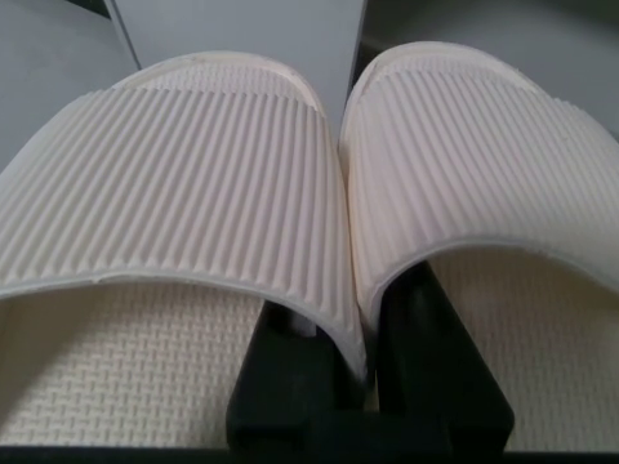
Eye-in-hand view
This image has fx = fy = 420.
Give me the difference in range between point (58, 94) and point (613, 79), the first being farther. 417 millimeters
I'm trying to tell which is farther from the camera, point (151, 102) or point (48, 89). Point (48, 89)
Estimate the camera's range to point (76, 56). 890 millimeters
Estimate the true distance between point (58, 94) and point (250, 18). 656 millimeters
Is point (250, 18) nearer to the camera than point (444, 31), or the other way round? Point (250, 18)
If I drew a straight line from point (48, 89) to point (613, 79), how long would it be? 974 millimeters
